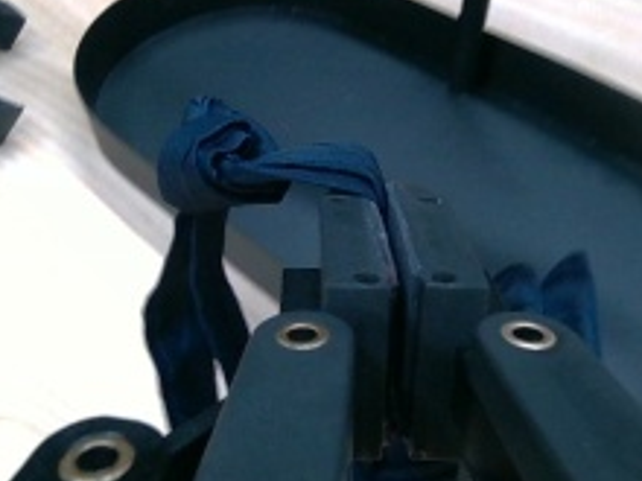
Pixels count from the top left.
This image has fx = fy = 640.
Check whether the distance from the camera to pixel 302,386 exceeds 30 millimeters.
yes

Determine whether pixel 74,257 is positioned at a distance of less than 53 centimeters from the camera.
yes

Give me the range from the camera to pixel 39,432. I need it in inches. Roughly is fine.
8 inches

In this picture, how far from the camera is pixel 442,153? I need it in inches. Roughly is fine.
11 inches

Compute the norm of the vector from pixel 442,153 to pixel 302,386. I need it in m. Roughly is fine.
0.22 meters

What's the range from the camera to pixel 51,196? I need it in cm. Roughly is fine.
26 centimeters

